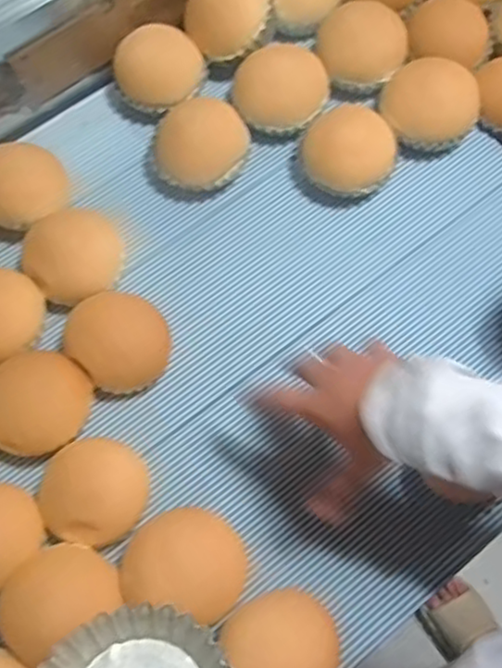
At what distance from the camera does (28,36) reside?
26.32 inches

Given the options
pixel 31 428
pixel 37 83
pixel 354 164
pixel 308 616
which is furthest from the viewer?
pixel 37 83

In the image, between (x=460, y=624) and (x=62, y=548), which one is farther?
(x=460, y=624)

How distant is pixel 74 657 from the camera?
35.5 cm

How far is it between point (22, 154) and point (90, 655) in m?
0.472

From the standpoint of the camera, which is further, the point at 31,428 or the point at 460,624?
the point at 460,624

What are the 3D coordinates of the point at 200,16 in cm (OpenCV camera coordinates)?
(-5.1, -32.7, 69.5)

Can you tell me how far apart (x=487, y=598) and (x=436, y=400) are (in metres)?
0.984

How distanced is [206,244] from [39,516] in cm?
29.8

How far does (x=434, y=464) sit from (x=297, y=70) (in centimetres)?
45.9

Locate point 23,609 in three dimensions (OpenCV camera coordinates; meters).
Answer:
(-0.172, 0.210, 0.514)

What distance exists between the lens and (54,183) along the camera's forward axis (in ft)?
2.150

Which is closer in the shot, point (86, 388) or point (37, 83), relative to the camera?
point (86, 388)

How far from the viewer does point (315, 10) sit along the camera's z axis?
2.454 feet

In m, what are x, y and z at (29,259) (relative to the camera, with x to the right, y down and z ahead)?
(-0.204, -0.068, 0.631)

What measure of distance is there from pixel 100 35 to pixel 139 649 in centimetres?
59.7

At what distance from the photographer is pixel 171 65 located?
0.714 meters

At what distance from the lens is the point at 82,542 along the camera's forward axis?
0.537m

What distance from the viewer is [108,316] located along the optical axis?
596 mm

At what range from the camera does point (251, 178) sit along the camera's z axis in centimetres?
68.7

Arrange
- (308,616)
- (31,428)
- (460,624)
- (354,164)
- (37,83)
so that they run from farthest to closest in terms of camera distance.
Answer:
(460,624) → (37,83) → (354,164) → (31,428) → (308,616)

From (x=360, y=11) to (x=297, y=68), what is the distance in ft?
0.271

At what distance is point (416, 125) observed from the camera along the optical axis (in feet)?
2.166
